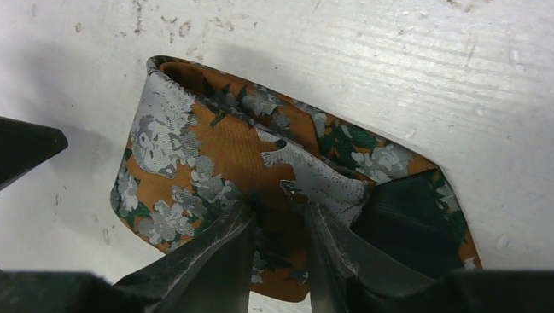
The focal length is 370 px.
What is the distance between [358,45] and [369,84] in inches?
0.69

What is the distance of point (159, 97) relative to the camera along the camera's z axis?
148mm

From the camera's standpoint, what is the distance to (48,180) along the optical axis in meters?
0.294

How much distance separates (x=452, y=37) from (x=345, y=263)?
103mm

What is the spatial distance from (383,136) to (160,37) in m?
0.143

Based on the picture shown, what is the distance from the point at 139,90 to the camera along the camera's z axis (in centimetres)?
23.1

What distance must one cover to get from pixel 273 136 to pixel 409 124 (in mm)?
57

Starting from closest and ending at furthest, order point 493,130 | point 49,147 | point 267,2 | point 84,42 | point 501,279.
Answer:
point 501,279 → point 493,130 → point 267,2 → point 49,147 → point 84,42

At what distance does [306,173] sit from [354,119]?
1.55 inches

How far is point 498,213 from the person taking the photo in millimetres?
135

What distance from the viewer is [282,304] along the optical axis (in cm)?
18.8

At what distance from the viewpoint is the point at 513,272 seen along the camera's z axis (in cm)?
3.3

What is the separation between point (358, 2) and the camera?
157 mm

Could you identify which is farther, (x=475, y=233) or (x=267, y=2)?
(x=267, y=2)

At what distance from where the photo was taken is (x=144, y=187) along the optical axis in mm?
154

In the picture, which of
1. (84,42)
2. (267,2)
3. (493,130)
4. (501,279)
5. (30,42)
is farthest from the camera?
(30,42)

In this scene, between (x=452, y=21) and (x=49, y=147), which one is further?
(x=49, y=147)

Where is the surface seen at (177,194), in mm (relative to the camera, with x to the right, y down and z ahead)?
(-40, 15, 149)

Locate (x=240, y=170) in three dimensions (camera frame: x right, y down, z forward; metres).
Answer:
(-0.014, 0.006, 0.142)

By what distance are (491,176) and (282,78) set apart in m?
0.099

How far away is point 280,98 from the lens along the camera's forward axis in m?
0.172

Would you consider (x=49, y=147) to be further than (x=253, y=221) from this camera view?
Yes

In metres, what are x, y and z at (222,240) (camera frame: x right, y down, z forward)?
(-0.015, 0.022, 0.099)
